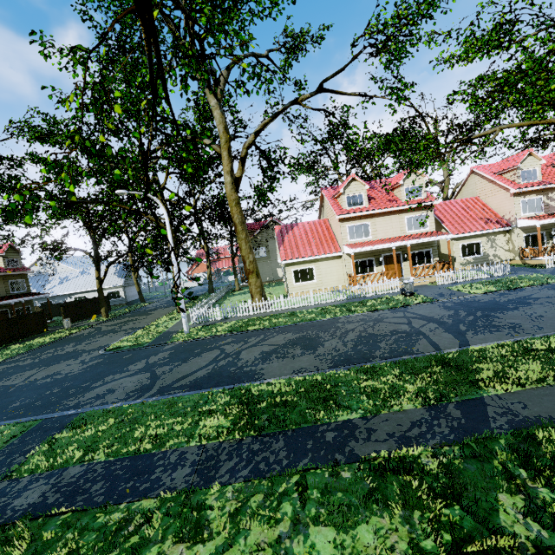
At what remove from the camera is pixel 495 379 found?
680cm

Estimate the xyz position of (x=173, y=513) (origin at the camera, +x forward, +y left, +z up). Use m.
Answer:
(4.41, 1.65, -3.76)

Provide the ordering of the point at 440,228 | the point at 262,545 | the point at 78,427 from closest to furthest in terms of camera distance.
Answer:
1. the point at 262,545
2. the point at 78,427
3. the point at 440,228

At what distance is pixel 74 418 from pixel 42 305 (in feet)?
128

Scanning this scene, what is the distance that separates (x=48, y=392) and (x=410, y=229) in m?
25.3

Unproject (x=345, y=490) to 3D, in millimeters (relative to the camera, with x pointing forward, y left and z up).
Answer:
(4359, -1069, -3344)

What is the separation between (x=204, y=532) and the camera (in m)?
4.01

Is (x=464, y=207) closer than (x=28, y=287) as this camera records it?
Yes

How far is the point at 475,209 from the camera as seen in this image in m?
26.0

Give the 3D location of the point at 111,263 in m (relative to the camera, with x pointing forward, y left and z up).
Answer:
(30.64, 18.34, 1.58)

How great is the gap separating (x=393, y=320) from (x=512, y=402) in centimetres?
781

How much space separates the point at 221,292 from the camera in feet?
110

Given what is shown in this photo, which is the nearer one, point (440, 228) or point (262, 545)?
point (262, 545)

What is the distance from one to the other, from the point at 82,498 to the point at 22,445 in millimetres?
3907

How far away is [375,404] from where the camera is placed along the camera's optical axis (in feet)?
21.7

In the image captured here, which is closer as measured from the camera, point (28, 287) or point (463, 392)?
point (463, 392)

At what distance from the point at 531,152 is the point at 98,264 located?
42.3 metres

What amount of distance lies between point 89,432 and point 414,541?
7.61m

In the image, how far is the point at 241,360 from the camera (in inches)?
444

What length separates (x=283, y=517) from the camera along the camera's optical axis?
4051mm

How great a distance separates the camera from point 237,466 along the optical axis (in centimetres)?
523

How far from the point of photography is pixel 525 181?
2359cm

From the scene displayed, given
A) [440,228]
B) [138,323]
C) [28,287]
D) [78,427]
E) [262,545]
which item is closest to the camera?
[262,545]
